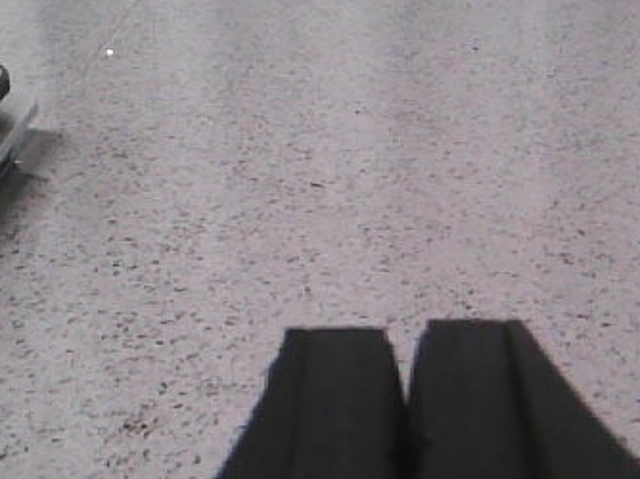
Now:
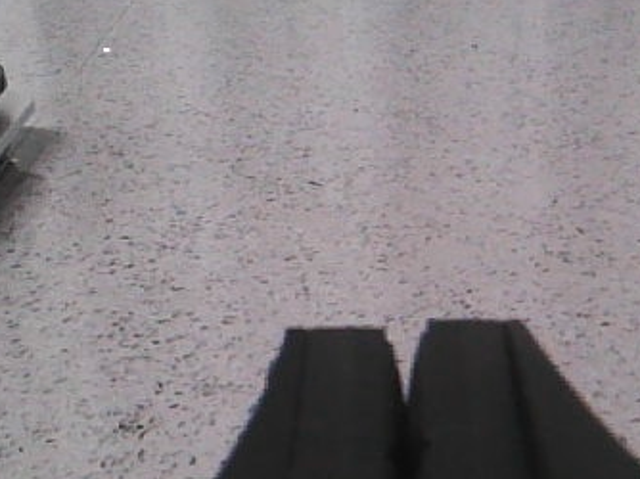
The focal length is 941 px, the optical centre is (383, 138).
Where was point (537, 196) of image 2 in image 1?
[538, 198]
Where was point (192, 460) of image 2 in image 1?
[196, 460]
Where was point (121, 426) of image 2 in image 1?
[126, 425]
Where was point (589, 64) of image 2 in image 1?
[589, 66]
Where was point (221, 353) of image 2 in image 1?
[224, 354]
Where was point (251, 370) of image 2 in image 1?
[254, 370]
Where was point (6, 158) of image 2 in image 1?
[10, 160]
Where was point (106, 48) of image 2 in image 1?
[109, 51]
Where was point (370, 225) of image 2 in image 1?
[372, 226]
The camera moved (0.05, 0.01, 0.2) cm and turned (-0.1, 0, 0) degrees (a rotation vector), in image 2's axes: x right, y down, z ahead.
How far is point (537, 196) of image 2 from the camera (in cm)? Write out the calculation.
Match in image 1: (538, 198)
Lens distortion: small
Corrected for the turn = (538, 198) rotated by (0.1, 0, 0) degrees = (538, 196)
Parallax in x = 538 − 537 = 1 px, too small to triangulate
Depth by eye ≈ 34.3 cm
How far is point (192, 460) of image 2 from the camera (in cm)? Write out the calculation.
Match in image 1: (196, 460)
Lens distortion: small
Corrected for the turn = (196, 460) rotated by (0.1, 0, 0) degrees = (196, 458)
Parallax in x = 196 − 192 = 4 px, too small to triangulate
Depth by eye ≈ 22.7 cm
